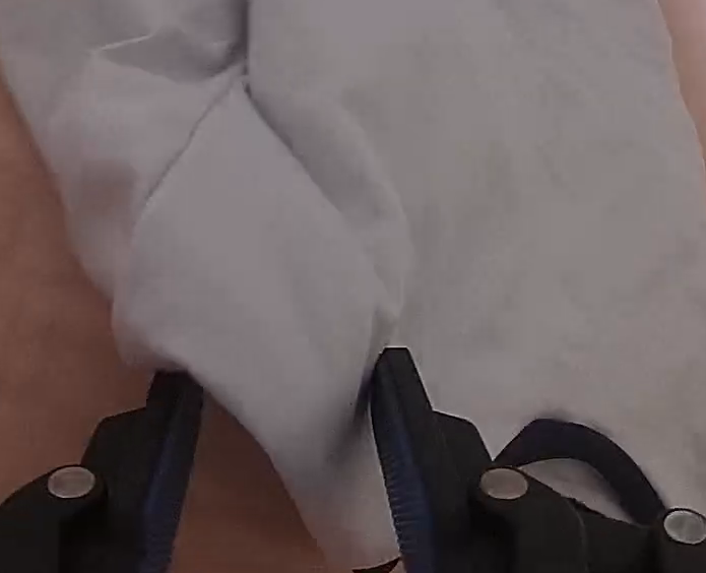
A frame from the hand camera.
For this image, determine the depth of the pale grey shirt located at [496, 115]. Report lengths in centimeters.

23.1 cm

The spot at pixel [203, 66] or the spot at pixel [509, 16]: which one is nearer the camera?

The spot at pixel [203, 66]

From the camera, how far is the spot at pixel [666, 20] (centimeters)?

43.7 cm

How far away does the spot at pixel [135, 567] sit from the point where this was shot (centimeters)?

6.9 cm

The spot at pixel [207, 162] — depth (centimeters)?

13.5 cm

